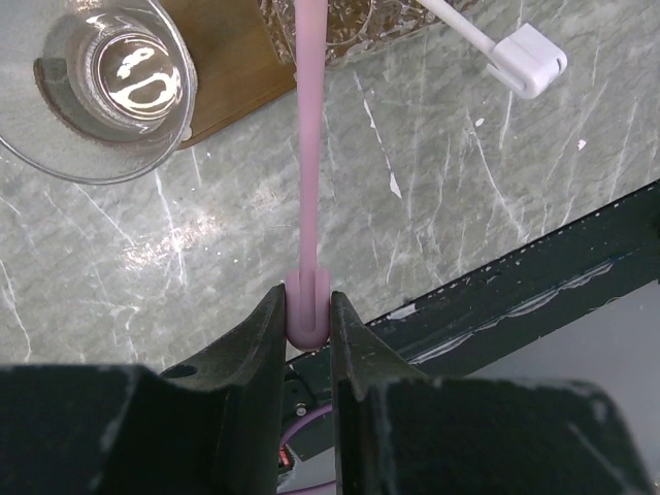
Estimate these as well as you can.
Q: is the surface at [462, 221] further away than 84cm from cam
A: No
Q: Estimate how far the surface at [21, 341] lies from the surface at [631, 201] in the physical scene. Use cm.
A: 57.3cm
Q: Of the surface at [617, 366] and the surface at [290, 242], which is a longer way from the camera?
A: The surface at [617, 366]
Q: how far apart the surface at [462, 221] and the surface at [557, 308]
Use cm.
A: 16.3cm
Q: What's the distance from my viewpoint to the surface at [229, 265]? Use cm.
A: 34.1cm
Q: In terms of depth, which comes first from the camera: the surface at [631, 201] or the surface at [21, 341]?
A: The surface at [21, 341]
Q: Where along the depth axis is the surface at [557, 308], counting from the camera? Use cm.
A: 42.8cm
